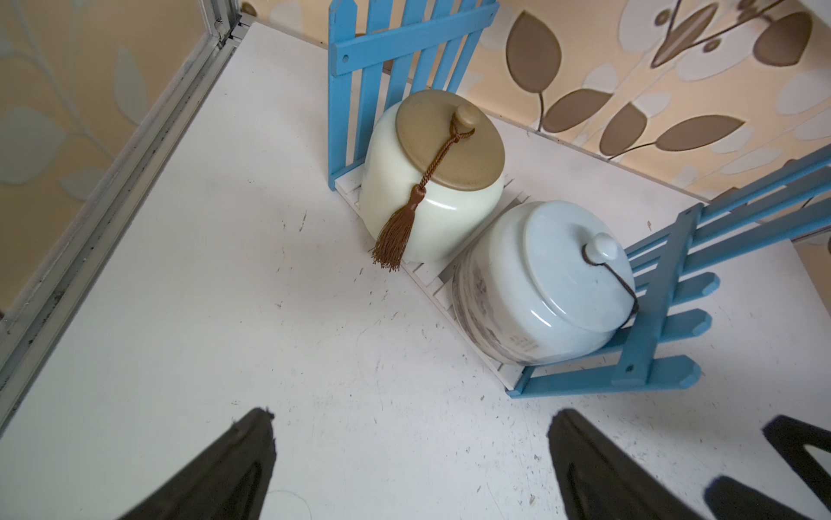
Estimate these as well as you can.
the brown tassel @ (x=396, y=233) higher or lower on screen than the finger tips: Higher.
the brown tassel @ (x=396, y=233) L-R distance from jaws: 1.6 cm left.
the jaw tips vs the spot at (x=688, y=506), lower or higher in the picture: Higher.
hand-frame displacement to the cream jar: 1.4 cm right, then 3.1 cm up, then 16.3 cm forward.
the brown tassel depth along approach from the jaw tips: 17.3 cm.
